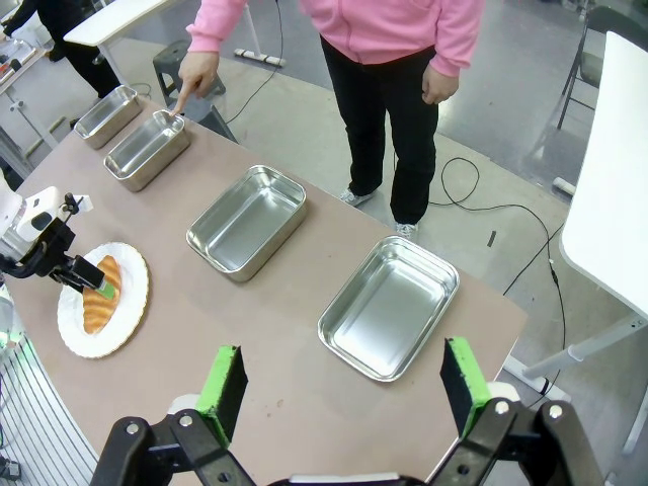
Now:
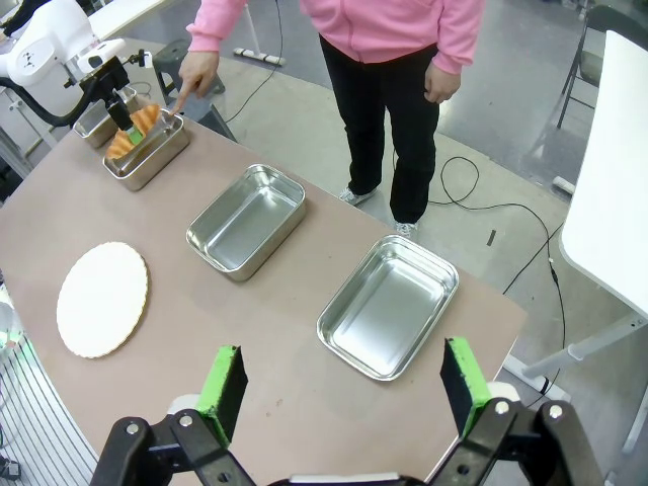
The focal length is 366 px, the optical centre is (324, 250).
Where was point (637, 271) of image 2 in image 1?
[637, 272]
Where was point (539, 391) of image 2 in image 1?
[539, 392]
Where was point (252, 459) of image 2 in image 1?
[253, 459]
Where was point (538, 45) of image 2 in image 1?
[538, 46]
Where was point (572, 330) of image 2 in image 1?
[572, 331]
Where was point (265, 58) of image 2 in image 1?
[266, 59]
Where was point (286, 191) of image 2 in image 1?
[286, 192]
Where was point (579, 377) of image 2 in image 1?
[579, 378]
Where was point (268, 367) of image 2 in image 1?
[269, 367]
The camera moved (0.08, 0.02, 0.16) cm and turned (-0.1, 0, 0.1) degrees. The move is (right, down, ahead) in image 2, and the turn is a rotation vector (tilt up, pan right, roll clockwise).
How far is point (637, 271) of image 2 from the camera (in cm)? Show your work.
Same point in image 1: (637, 272)
Lens distortion: too large to triangulate
Depth ≈ 47.9 cm
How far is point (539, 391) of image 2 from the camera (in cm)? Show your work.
Same point in image 1: (539, 392)
Lens distortion: too large to triangulate
Depth ≈ 112.7 cm
